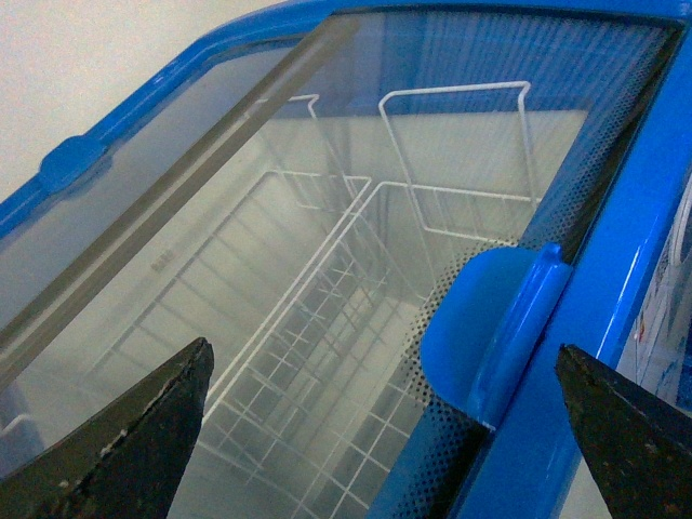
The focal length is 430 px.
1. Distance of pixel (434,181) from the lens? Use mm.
roughly 461 mm
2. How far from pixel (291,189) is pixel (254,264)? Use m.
roughly 0.130 m
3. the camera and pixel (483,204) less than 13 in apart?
no
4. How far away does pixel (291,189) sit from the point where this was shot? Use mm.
roughly 676 mm
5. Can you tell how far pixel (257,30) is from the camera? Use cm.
roughly 52.4 cm
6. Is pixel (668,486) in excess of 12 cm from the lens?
no
